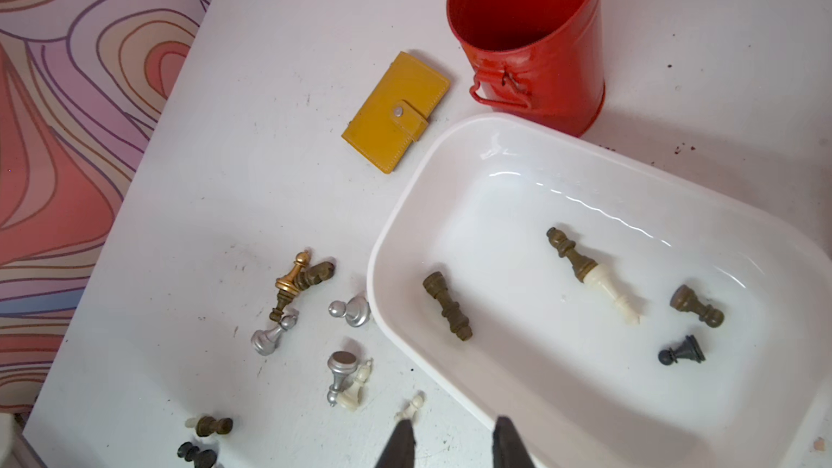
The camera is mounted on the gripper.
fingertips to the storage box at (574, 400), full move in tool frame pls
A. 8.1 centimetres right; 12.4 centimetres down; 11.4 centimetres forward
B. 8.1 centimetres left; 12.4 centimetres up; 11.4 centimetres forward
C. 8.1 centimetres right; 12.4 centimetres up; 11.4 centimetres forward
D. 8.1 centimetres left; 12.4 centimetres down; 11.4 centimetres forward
A
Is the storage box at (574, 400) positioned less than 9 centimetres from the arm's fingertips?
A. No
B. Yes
A
